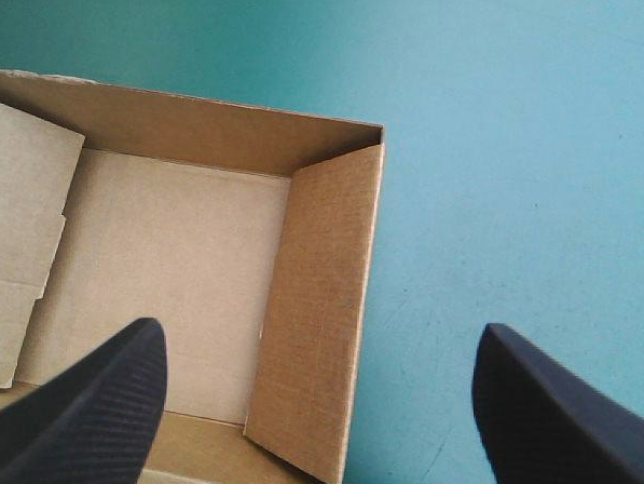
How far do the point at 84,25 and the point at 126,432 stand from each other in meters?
0.440

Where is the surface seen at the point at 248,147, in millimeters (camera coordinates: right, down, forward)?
(-50, -64, 360)

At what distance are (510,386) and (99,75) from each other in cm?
43.0

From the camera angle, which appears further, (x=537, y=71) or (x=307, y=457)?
(x=537, y=71)

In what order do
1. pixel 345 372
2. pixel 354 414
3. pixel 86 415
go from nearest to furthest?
1. pixel 86 415
2. pixel 345 372
3. pixel 354 414

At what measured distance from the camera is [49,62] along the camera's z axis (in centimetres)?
44.0

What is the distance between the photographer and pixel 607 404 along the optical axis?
0.290 feet

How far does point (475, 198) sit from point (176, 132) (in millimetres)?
223

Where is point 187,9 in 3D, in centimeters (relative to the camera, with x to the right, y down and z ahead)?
(-11.5, -19.8, 44.7)

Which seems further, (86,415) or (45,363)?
(45,363)

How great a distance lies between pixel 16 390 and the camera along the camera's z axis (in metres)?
0.356

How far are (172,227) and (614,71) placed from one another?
367 millimetres

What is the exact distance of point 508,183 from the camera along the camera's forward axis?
1.330 ft

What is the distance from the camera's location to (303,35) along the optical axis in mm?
438

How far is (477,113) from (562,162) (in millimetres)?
73

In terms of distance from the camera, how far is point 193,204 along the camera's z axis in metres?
0.406

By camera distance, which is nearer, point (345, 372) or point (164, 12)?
point (345, 372)

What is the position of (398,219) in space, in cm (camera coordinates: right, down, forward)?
(5.8, -1.7, 40.2)

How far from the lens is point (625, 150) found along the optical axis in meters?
0.408

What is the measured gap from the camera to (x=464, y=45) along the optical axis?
0.432 metres

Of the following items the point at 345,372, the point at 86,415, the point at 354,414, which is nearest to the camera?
the point at 86,415

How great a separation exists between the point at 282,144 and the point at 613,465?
295 mm

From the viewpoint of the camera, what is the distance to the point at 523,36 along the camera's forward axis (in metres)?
0.432
